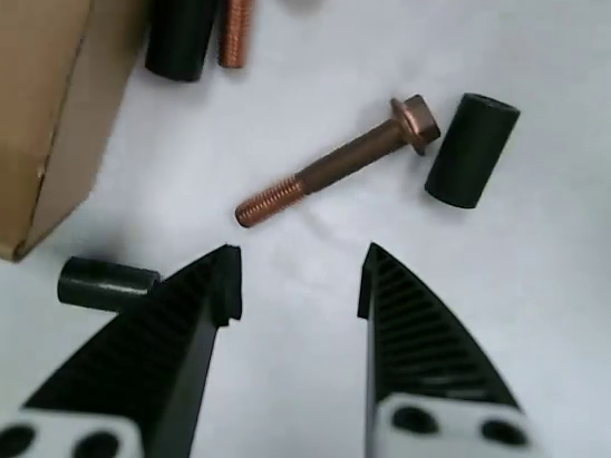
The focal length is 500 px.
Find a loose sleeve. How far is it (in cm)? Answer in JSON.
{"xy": [471, 149], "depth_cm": 16.6}
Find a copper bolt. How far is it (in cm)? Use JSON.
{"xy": [340, 159], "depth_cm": 17.7}
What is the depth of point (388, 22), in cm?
17.3
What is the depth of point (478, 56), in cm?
17.5
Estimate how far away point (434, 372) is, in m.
0.087
